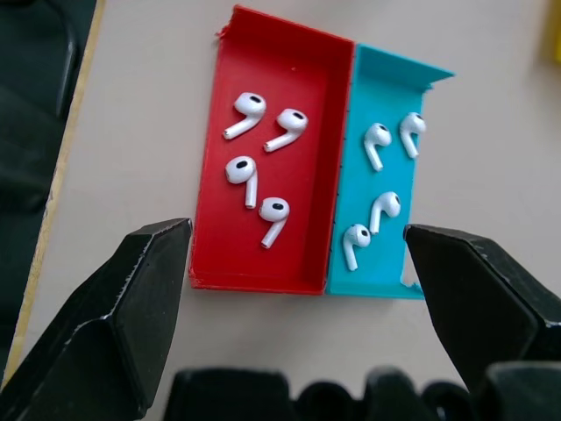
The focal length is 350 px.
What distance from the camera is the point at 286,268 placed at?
0.691 feet

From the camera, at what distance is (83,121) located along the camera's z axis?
183mm

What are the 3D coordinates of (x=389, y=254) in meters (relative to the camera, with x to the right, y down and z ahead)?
(0.076, 0.031, 0.233)

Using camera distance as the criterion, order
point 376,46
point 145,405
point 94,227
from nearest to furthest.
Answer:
1. point 145,405
2. point 94,227
3. point 376,46

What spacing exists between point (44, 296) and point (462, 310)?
0.634 feet

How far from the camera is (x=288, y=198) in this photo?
212mm

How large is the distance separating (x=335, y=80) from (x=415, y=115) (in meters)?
0.061

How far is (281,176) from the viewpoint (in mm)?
211

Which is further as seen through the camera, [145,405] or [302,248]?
[302,248]

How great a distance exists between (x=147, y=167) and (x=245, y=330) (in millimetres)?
110

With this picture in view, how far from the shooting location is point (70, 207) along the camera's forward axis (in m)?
0.182

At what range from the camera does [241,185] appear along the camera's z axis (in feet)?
0.668

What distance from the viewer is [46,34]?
833mm

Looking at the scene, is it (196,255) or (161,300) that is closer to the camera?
(161,300)

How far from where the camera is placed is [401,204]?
23.6cm

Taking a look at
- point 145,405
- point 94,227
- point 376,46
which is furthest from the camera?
point 376,46

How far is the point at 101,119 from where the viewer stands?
18.6cm

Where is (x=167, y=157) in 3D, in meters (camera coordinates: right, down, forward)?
(-0.061, -0.029, 0.195)

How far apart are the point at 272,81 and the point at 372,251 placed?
12.6cm

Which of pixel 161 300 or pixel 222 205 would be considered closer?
pixel 161 300

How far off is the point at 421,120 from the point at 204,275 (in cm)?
17.1

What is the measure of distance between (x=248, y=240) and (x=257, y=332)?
56 mm

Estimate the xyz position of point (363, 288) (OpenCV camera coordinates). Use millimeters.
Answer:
(53, 48, 210)
